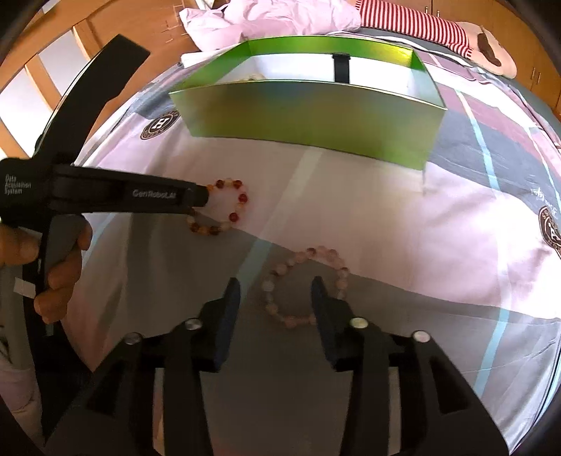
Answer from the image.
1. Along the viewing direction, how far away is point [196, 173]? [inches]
8.2 in
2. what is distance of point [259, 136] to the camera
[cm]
20.9 cm
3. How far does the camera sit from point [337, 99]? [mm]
138 mm
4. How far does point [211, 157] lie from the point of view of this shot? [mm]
216 mm
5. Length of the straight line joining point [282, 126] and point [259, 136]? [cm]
3.4 cm
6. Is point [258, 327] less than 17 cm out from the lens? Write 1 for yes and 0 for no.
1
